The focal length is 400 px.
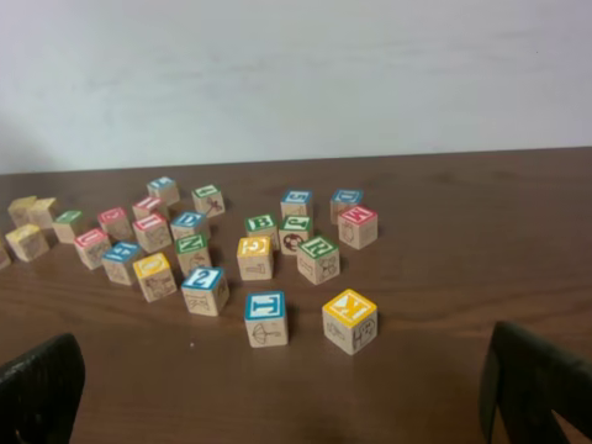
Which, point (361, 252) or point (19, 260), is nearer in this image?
point (361, 252)

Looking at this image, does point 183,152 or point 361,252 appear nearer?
point 361,252

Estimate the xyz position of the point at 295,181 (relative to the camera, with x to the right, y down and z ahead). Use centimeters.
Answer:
(-0.2, -5.6, 55.9)

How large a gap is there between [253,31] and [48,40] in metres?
0.315

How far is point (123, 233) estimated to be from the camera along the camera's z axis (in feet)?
1.527

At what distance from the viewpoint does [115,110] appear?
2.035 ft

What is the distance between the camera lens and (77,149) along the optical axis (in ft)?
2.185

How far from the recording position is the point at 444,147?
0.592m

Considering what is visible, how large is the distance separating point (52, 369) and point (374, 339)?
0.263 m

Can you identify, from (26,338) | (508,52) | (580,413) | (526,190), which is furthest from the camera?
(508,52)

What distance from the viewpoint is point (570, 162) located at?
53.1 cm

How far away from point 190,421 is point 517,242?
0.336 meters

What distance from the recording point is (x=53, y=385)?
7.9 cm

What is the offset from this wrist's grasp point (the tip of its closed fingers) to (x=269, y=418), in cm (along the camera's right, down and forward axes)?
(-1.3, 9.5, 16.7)

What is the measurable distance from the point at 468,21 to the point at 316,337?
43.8 centimetres

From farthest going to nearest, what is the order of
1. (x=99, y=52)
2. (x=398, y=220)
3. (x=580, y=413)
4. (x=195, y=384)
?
1. (x=99, y=52)
2. (x=398, y=220)
3. (x=195, y=384)
4. (x=580, y=413)

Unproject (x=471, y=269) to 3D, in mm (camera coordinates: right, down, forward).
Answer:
(159, 43, 370)

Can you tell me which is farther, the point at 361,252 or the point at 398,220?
the point at 398,220

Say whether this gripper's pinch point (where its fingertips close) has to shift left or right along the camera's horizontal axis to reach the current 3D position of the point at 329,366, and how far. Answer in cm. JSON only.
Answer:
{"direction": "right", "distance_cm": 2.9}

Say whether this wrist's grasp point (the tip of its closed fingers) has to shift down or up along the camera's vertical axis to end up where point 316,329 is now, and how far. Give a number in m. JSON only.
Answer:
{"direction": "down", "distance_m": 0.053}

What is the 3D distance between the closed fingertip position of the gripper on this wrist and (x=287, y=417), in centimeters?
19.1

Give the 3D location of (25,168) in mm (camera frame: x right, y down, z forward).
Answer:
(-493, -98, 699)

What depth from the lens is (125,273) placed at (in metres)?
0.387

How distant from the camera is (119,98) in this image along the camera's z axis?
2.001 feet

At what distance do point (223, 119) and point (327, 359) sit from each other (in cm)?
42.6

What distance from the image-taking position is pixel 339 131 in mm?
598

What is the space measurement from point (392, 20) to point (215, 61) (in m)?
0.246
